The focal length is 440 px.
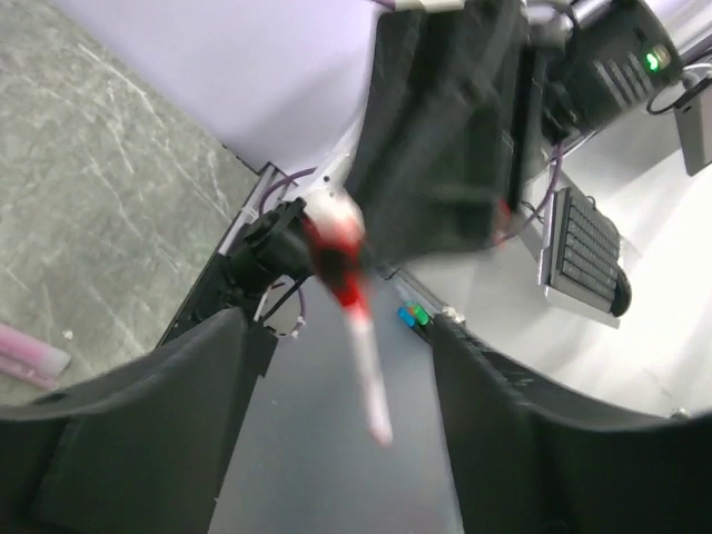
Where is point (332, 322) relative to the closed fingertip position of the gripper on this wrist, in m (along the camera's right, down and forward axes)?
(-0.029, 0.063, 0.527)

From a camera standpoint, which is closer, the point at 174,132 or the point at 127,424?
the point at 127,424

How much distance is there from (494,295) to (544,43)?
92.3cm

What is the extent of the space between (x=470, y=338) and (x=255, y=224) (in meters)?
0.431

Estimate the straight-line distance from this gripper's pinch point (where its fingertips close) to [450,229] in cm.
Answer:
5.9

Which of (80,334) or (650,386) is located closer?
(80,334)

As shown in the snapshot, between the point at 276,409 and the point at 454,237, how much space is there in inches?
15.95

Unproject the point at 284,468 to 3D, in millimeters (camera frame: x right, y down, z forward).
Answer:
(-77, 219, 477)

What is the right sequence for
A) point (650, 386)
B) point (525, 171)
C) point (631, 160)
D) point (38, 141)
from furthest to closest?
point (650, 386)
point (631, 160)
point (38, 141)
point (525, 171)

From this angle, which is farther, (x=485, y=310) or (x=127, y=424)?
(x=485, y=310)

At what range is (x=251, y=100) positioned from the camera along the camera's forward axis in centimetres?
72.5

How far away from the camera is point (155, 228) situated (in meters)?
0.533

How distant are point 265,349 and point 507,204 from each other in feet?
1.392

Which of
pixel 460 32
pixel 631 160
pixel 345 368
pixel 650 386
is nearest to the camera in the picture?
pixel 460 32

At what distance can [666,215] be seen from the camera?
0.879m

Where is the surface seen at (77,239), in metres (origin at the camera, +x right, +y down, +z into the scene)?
(-0.290, -0.032, 0.452)

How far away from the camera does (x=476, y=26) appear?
162mm

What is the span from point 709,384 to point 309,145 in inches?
48.79

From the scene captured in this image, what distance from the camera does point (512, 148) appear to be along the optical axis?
0.578 ft

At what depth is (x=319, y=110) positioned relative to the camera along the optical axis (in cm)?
72.4

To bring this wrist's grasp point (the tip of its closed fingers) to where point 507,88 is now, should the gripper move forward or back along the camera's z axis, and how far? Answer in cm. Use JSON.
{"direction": "forward", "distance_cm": 1.8}

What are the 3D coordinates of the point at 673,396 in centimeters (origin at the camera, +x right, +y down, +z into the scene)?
(90.3, 35.9, 121.9)

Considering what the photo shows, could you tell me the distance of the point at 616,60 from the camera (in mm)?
214

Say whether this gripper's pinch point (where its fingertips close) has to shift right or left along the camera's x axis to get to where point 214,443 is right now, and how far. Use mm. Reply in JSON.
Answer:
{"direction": "left", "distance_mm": 32}

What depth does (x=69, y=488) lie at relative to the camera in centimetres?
6.0

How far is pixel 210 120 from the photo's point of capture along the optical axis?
29.62 inches

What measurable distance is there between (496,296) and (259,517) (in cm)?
78.1
